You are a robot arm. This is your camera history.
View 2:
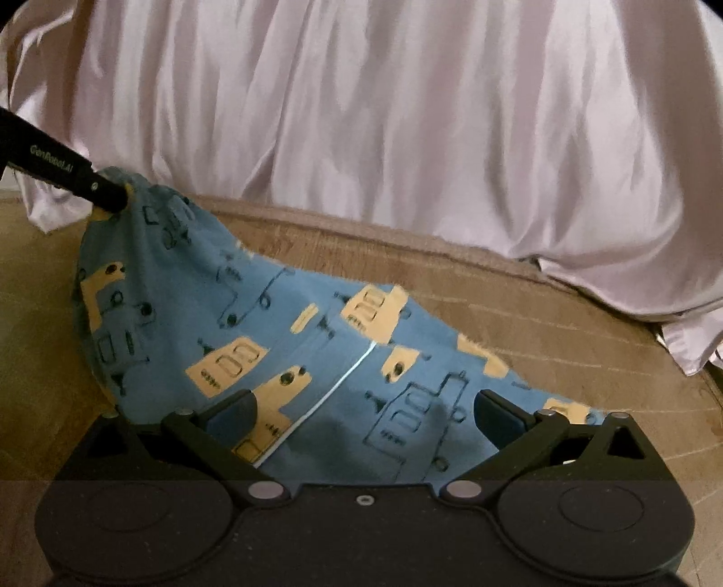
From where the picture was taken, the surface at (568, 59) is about 28.9 centimetres away.
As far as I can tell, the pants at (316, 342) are 20.2 centimetres from the camera.
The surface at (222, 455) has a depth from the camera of 6.7 centimetres.
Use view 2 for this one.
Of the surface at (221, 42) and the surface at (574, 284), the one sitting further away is the surface at (574, 284).
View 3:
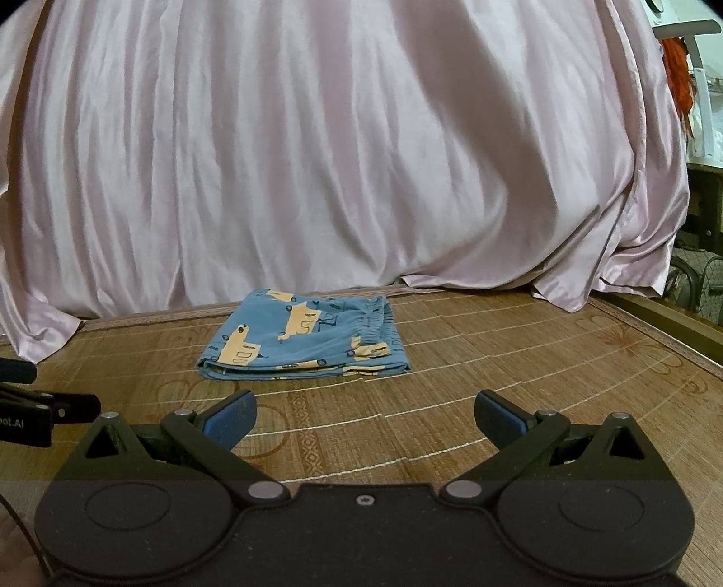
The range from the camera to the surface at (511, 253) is 52.3 centimetres.
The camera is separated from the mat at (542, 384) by 32.2 centimetres.
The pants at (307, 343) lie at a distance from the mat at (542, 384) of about 25.9 centimetres.
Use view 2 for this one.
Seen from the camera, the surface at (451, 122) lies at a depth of 35.5 centimetres.
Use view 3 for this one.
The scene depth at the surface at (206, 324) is 46.4 centimetres.
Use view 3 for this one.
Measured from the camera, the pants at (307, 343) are 36.0 centimetres away.
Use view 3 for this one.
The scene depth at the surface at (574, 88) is 40.0 centimetres.
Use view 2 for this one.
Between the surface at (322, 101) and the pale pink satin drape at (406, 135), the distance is 10.9 centimetres.
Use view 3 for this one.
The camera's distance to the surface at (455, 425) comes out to 27.6 centimetres.
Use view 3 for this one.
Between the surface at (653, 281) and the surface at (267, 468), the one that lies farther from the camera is the surface at (653, 281).
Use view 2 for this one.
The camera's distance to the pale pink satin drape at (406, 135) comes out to 36.6 centimetres.
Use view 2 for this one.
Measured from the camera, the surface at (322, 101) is 33.8 centimetres away.
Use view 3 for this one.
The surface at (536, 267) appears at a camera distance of 52.3 centimetres.
